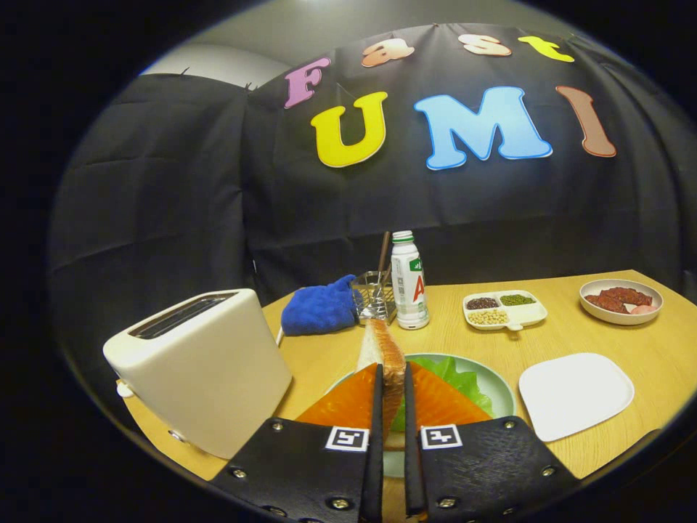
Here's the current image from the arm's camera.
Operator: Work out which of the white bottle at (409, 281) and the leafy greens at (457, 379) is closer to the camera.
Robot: The leafy greens, I think.
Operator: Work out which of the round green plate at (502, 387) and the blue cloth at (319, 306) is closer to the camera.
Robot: The round green plate, I think.
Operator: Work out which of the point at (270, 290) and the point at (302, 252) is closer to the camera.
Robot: The point at (302, 252), I think.
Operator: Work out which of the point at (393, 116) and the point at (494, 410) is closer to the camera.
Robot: The point at (494, 410), I think.
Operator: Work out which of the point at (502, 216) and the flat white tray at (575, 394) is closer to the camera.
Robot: The flat white tray at (575, 394), I think.
